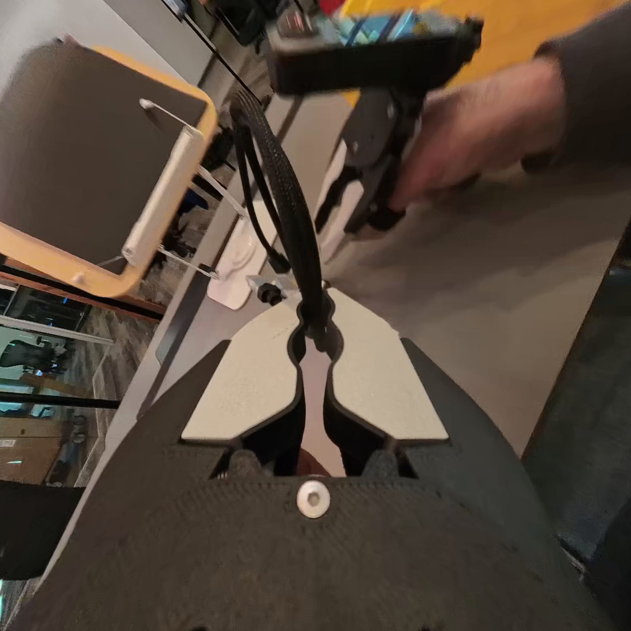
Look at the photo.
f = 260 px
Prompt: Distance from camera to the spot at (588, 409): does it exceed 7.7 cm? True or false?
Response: True

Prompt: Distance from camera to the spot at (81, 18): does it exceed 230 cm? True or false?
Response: True

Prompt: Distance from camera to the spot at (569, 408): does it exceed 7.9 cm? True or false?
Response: True

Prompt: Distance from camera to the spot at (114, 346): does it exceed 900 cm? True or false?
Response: False

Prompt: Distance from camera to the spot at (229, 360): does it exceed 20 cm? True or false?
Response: False

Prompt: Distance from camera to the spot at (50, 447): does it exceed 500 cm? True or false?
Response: False

